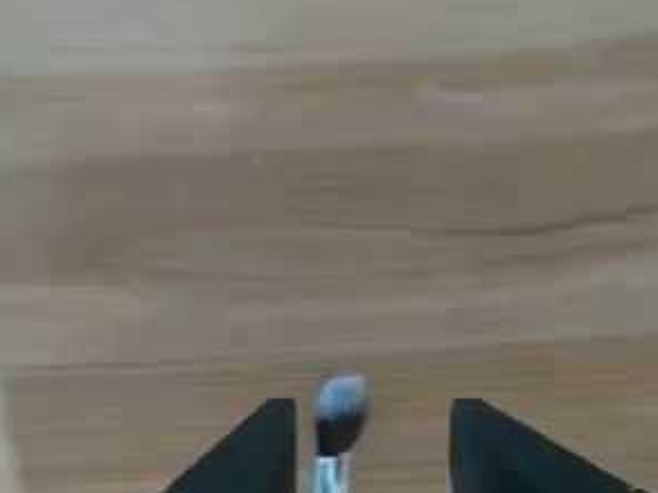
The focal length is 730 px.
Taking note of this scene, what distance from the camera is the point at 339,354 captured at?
15.4 centimetres

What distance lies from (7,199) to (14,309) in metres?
0.023

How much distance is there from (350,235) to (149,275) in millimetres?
42

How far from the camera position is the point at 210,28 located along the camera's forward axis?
0.444 feet

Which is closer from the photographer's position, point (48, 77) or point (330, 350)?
point (48, 77)

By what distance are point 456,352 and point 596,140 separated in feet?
0.167

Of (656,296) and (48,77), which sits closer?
(48,77)

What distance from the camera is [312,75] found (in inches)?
5.45

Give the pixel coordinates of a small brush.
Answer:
[325,485]

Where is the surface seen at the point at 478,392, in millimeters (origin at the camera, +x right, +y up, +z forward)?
(33, -32, 158)

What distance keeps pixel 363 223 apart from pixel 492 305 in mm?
32

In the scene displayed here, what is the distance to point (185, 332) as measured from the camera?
5.98 inches

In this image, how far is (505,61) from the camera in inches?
5.46

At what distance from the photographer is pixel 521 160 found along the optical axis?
14.4 centimetres

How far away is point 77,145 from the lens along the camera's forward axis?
138mm

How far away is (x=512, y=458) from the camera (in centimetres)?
8.3

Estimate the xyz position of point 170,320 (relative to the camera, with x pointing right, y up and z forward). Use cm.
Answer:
(-3.3, -1.6, 15.1)
